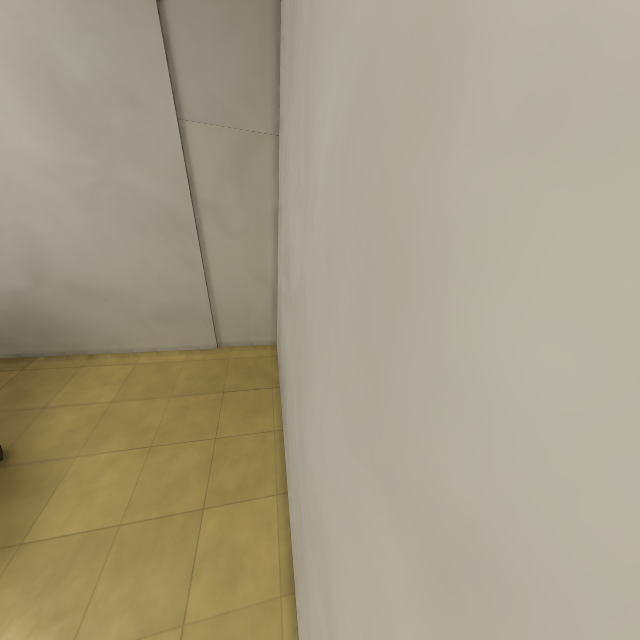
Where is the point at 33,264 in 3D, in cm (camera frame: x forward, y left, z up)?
(120.6, 152.2, 29.5)

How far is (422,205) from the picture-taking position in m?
0.118

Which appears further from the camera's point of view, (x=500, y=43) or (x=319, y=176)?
(x=319, y=176)

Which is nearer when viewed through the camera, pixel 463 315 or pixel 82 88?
pixel 463 315

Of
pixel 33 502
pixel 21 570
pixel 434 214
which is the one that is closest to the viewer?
pixel 434 214

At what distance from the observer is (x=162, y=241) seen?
1.267 meters

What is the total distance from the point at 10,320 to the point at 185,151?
4.764 feet

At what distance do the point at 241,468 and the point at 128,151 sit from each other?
156.6cm

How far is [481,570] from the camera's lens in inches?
3.49

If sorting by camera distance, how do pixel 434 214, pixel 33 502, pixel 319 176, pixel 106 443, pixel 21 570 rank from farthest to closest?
pixel 106 443, pixel 33 502, pixel 21 570, pixel 319 176, pixel 434 214

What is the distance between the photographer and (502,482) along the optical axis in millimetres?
80

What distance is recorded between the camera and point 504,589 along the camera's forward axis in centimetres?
8.0

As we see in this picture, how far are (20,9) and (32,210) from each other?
2.336 feet

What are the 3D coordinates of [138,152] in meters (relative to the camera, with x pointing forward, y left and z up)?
(1.046, 0.836, 0.772)

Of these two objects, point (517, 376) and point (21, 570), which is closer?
point (517, 376)

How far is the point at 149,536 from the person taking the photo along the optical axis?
0.865 meters

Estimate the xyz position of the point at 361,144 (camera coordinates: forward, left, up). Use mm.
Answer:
(189, -35, 146)

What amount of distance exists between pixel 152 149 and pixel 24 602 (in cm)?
171.7

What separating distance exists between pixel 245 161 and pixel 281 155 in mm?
261

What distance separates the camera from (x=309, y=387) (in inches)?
17.57

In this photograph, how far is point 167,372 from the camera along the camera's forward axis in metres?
1.510

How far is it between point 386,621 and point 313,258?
0.396 m

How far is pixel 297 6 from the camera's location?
501 millimetres
